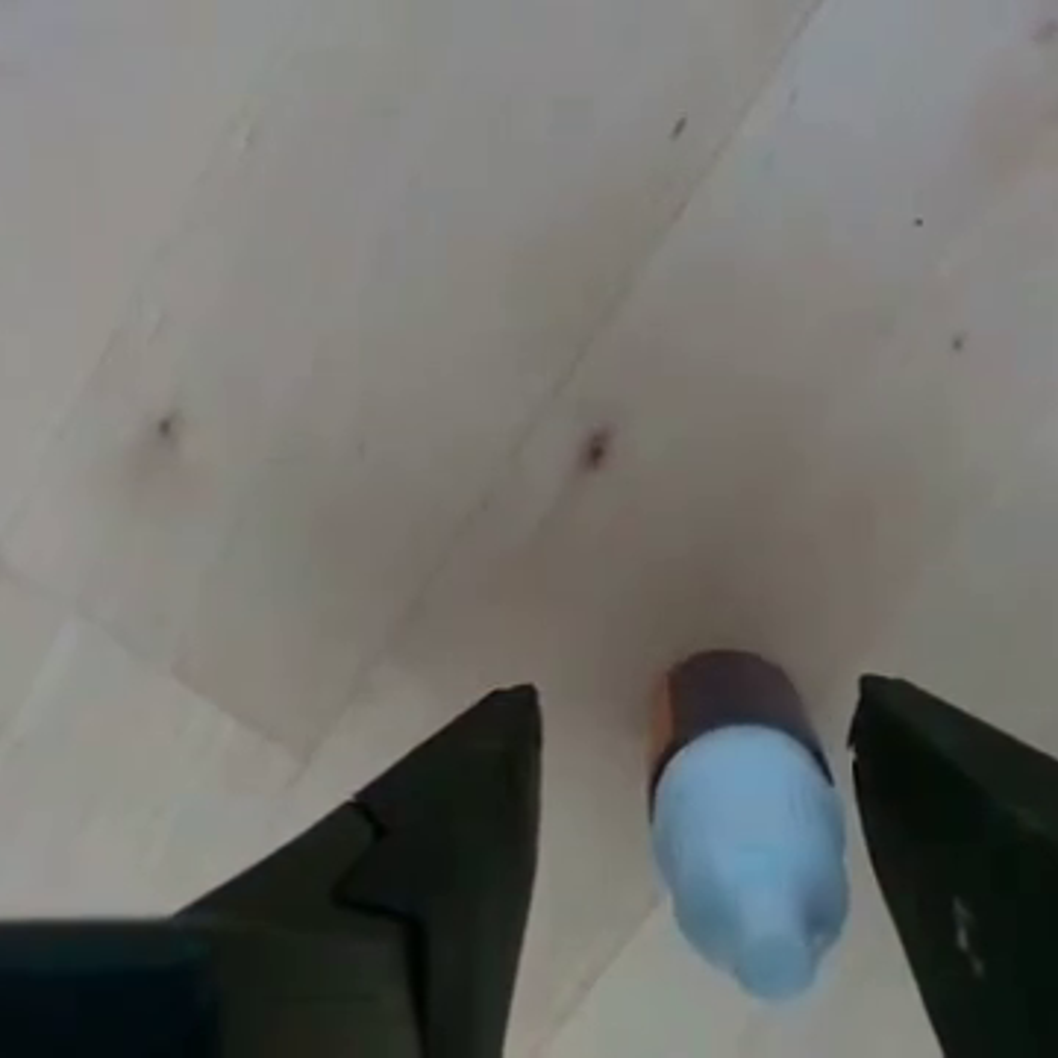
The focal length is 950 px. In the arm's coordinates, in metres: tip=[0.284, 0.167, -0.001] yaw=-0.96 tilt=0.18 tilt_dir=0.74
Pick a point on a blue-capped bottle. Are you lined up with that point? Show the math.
Blue-capped bottle: at (747, 806)
Spot straight below the gripper: (689, 704)
Gap right in the image ≈ 0.004 m
Gap up in the image ≈ -0.001 m
Image right, in the arm's axes = (cos(yaw), sin(yaw)) = (cos(-0.96), sin(-0.96)) = (0.574, -0.819)
Image up, in the arm's axes = (-sin(yaw), cos(yaw)) = (0.819, 0.574)
Move = gap right * image right + gap up * image up = 0.004 * (0.574, -0.819) + (-0.001) * (0.819, 0.574) = (0.001, -0.004) m
Goal = tip + move = (0.284, 0.167) + (0.001, -0.004) = (0.285, 0.163) m
Distance to move = sqrt(0.001^2 + (-0.004)^2) = 0.004 m
Lined up (within 0.02 m)? 0.004 < 0.02, so yes
